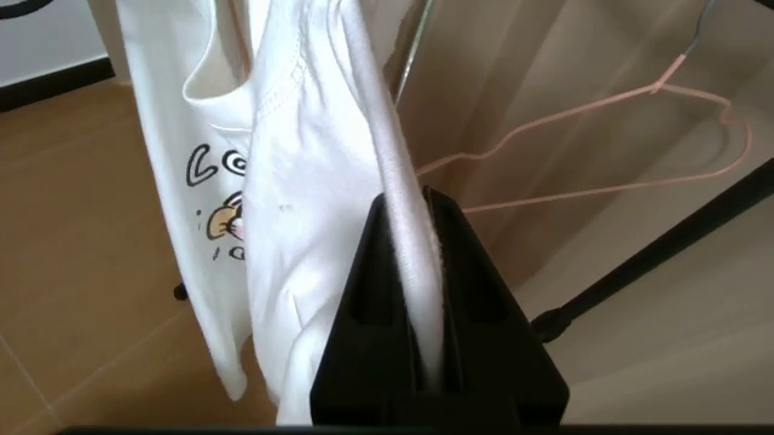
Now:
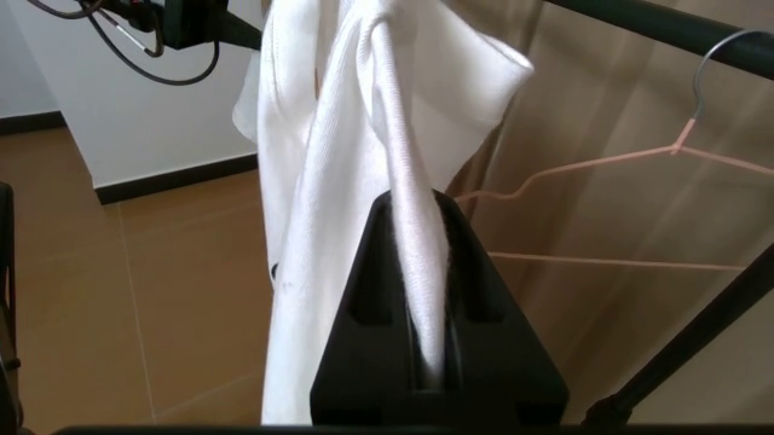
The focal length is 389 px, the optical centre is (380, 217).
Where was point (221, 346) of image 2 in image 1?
[110, 308]
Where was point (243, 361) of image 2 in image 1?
[143, 319]
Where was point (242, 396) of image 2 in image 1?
[153, 355]
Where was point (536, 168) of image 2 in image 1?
[456, 80]
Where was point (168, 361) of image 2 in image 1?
[43, 342]
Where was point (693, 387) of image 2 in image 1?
[590, 271]
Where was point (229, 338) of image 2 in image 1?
[116, 298]
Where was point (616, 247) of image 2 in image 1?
[535, 158]
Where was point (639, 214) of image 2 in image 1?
[560, 127]
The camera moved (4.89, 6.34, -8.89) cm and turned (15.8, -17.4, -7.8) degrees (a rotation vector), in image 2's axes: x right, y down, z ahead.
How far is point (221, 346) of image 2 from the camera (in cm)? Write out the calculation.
Same point in image 1: (110, 308)
Lens distortion: small
Corrected for the turn = (110, 308) rotated by (-15.8, 17.4, 7.8) degrees = (228, 379)
Shift in y = 379 − 346 = 33 px
Pixels from centre = 379 − 217 = 162 px
Depth = (focal length × move down − pixels from centre × move ahead) ÷ shift = (389 × 6.34 − 162 × (-8.89)) ÷ 33 = (2466.26 − (-1440.18)) ÷ 33 = 3906.44 ÷ 33 = 118.4 cm
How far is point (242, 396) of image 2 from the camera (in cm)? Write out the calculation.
Same point in image 1: (153, 355)
Lens distortion: small
Corrected for the turn = (153, 355) rotated by (-15.8, 17.4, 7.8) degrees = (250, 437)
Shift in y = 437 − 396 = 41 px
Pixels from centre = 437 − 217 = 220 px
Depth = (focal length × move down − pixels from centre × move ahead) ÷ shift = (389 × 6.34 − 220 × (-8.89)) ÷ 41 = (2466.26 − (-1955.8)) ÷ 41 = 4422.06 ÷ 41 = 107.9 cm
